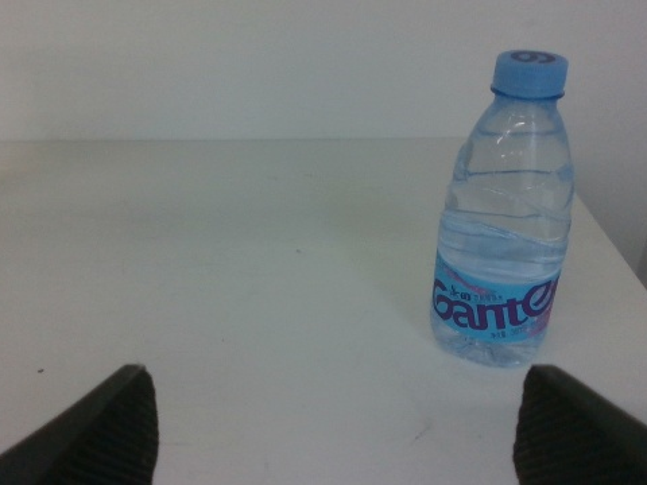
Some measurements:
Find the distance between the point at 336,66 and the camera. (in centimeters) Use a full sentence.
The distance from the camera to the point at 336,66 is 60.6 centimeters.
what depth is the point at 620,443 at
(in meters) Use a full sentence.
The point at 620,443 sits 0.086 meters from the camera.
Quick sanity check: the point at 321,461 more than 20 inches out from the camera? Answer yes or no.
no
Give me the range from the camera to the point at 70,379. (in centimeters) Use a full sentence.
The point at 70,379 sits 33.5 centimeters from the camera.
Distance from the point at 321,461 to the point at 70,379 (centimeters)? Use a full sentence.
The point at 70,379 and the point at 321,461 are 14.8 centimeters apart.
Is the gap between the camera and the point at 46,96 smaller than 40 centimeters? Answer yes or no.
no
